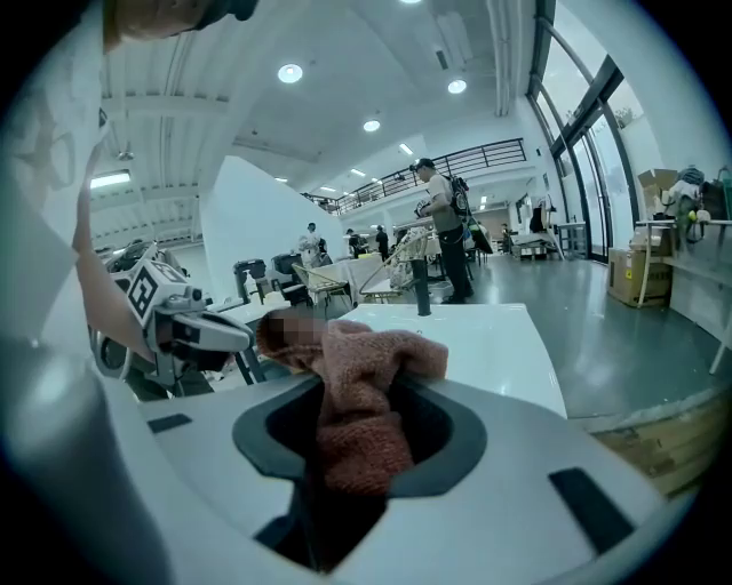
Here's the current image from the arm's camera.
From the camera's point of view, which is nearer: the point at (445,317) or the point at (335,402)?
Answer:
The point at (335,402)
The point at (332,339) or the point at (464,141), which one's closer?
Answer:
The point at (332,339)
camera distance: the point at (462,158) less than the point at (398,339)? Write 1 for yes and 0 for no.
Answer:
0
